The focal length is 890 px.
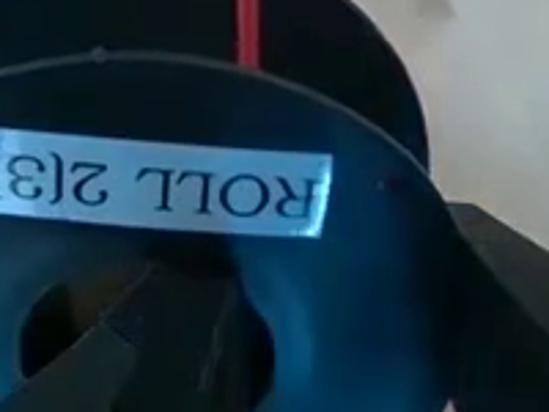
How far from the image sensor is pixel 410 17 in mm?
186

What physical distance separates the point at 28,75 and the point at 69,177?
0.034ft

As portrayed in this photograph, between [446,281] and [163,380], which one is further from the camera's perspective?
[446,281]

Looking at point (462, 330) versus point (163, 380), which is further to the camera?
point (462, 330)

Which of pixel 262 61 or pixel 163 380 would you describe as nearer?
pixel 163 380

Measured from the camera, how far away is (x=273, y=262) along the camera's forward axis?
8.8 cm

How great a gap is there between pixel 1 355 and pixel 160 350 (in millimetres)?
30

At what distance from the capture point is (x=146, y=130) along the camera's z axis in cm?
8.3

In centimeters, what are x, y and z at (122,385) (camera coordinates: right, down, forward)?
(-1.1, 1.3, 6.5)

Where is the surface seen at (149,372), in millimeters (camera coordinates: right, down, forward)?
(-9, 12, 67)

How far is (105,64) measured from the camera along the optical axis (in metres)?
0.080

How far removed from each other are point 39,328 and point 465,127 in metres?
0.114

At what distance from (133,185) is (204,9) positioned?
27mm

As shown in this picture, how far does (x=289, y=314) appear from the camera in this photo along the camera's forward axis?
9.1 centimetres

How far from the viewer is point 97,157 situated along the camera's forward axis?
0.274 ft

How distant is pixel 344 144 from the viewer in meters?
0.084

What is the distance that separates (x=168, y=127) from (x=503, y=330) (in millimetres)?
36

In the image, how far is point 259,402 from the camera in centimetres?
9.5

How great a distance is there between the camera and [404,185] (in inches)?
3.41

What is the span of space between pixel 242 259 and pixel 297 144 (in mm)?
13

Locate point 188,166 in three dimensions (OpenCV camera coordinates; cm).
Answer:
(-0.8, -0.4, 8.4)
